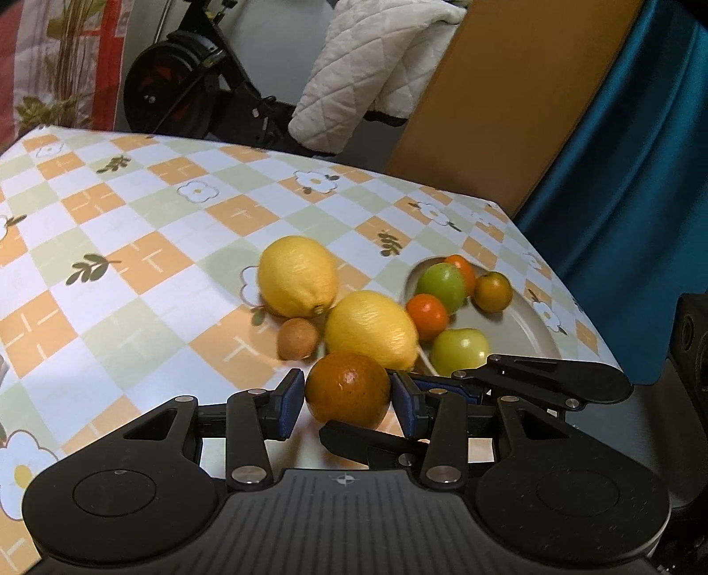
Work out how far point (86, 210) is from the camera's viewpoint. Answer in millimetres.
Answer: Depth: 226 millimetres.
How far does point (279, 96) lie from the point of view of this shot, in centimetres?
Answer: Looks like 112.0 centimetres.
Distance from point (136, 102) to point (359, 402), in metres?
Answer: Roughly 1.359 metres in a straight line.
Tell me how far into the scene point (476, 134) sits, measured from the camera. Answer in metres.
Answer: 0.575 metres or so.
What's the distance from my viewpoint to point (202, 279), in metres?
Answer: About 0.233 metres.
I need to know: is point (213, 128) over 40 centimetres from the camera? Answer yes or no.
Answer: Yes.
